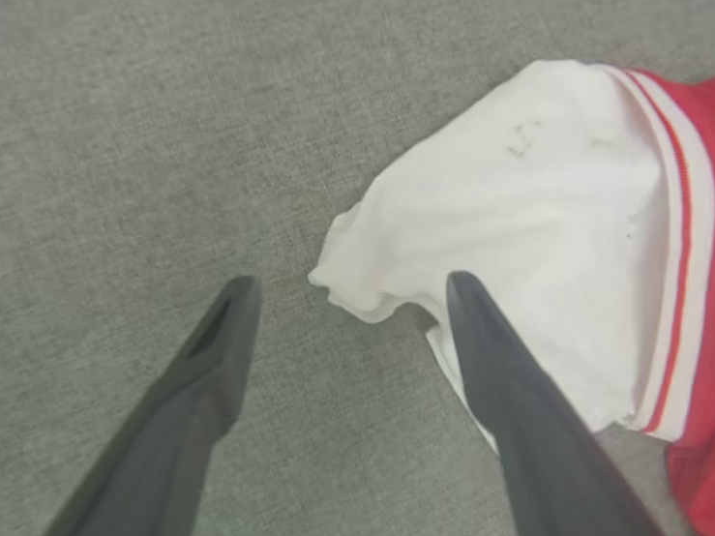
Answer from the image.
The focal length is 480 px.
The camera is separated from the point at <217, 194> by 5.7 in.
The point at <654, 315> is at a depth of 5.9 in.
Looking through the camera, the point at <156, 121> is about 5.7 in away.
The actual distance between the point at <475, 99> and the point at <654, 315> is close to 3.7 in.
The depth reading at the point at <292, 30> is 6.0 in.
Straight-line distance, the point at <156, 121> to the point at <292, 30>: 2.1 in.
